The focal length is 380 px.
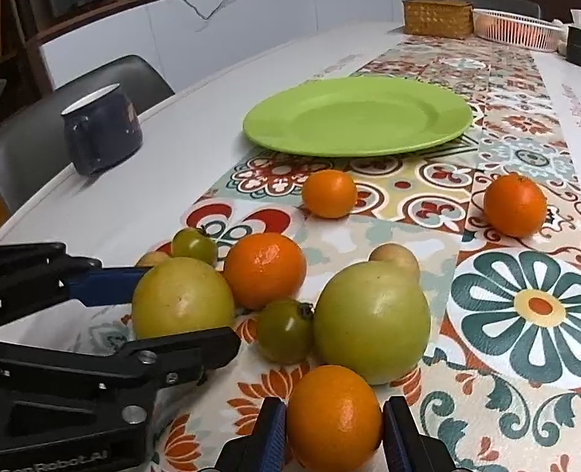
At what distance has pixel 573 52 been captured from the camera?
24.22 inches

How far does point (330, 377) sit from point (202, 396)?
76mm

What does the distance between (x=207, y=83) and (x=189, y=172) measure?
369 mm

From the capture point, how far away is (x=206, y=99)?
53.8 centimetres

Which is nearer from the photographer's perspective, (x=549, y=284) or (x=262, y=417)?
(x=262, y=417)

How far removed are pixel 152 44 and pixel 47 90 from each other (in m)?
0.374

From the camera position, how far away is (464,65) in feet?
1.790

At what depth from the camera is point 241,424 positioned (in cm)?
14.3

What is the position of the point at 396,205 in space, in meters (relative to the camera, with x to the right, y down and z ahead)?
(0.070, -0.021, 0.243)

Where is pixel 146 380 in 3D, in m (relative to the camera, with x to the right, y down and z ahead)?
(-0.047, 0.044, 0.107)

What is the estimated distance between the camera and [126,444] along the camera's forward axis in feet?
0.282

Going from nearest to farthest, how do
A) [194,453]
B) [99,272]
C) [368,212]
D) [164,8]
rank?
1. [194,453]
2. [99,272]
3. [368,212]
4. [164,8]

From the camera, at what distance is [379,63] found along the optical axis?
574 millimetres

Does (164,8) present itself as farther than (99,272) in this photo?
Yes

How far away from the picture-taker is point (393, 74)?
509mm

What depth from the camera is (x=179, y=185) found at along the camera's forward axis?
0.322 m

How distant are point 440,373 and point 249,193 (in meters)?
0.193

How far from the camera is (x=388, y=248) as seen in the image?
17.5 cm

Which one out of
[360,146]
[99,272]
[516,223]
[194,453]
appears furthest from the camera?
[360,146]

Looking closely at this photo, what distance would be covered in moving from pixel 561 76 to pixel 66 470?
79.7 centimetres

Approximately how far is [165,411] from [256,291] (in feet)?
0.231

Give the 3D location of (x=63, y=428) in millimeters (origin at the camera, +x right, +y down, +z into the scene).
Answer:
(-62, 47, 77)

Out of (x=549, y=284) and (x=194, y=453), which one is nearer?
(x=194, y=453)
